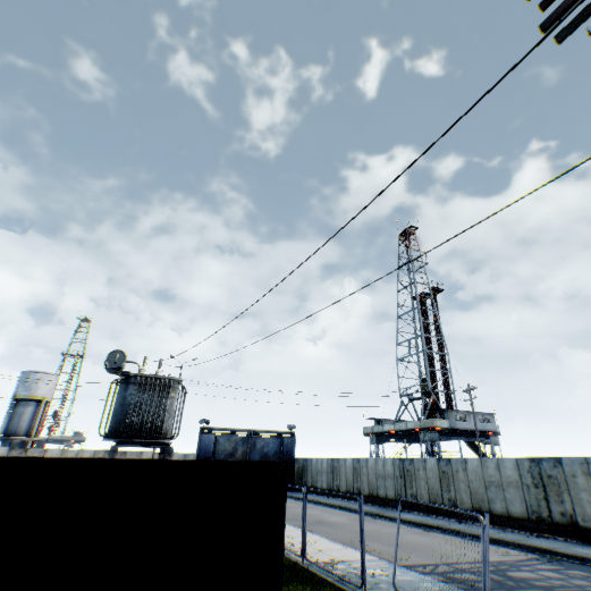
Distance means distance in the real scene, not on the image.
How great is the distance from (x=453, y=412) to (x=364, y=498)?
44.6 ft

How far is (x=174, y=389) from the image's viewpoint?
59.7 feet

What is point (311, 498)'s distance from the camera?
34.6 m

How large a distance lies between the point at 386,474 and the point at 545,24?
31.6 m

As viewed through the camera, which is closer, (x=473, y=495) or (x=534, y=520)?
(x=534, y=520)

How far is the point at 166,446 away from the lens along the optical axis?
16.5 metres

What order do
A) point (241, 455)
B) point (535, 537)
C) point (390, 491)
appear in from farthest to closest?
point (241, 455) > point (390, 491) > point (535, 537)

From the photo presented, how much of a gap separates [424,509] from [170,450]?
18.6 meters

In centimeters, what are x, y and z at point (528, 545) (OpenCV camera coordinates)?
(1013, 1078, 1601)

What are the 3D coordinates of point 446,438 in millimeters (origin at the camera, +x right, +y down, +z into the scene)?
(15966, 14922, 38450)

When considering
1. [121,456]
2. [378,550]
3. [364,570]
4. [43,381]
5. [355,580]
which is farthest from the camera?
[43,381]

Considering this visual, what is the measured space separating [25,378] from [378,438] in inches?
1760

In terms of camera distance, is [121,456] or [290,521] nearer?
[290,521]

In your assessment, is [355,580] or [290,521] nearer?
[355,580]

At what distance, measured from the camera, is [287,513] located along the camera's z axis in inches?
1040

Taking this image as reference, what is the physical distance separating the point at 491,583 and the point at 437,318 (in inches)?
1621

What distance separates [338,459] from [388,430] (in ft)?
31.6

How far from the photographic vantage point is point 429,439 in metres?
37.7

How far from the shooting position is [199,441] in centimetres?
4016

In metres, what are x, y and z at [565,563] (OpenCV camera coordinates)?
(10.18, 10.02, 13.84)

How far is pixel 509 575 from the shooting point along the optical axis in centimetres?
1228

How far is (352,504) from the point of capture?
3048 centimetres

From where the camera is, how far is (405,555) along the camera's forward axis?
14.9 meters
